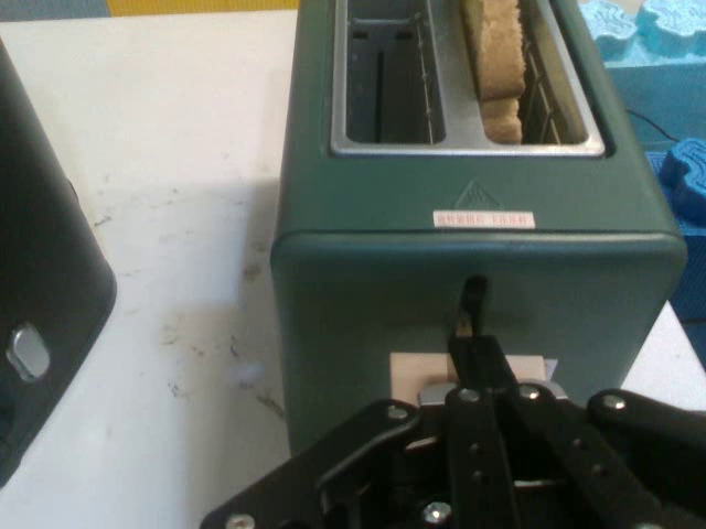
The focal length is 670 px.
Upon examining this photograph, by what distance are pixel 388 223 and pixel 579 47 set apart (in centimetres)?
12.8

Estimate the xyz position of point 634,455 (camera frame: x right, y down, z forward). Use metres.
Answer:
(0.056, 0.039, 0.135)

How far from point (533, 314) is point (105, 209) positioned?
0.306m

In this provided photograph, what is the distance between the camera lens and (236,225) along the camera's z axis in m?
0.418

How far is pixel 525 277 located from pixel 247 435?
178mm

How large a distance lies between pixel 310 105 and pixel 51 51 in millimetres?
404

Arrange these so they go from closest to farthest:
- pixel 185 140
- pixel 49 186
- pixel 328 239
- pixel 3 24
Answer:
1. pixel 328 239
2. pixel 49 186
3. pixel 185 140
4. pixel 3 24

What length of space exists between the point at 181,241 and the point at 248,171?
7.6 cm

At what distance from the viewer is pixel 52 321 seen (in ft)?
1.037

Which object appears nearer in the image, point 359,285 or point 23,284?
point 359,285

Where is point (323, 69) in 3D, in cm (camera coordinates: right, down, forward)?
(-1.1, -7.4, 25.3)

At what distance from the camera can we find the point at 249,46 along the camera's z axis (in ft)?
1.835

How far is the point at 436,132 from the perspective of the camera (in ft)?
0.804

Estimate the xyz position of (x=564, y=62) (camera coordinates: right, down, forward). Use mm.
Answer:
(81, -78, 259)

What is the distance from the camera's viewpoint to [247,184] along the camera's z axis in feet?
1.458

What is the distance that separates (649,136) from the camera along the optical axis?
1.090 m

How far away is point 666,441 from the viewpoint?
129 mm

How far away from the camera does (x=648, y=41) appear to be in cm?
102.8

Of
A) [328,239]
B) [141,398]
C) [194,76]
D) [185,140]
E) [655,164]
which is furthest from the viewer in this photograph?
[655,164]

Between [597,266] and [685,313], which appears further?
[685,313]

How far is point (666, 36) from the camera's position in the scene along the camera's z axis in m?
1.005

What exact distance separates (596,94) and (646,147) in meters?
0.955

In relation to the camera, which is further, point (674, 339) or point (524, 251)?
point (674, 339)
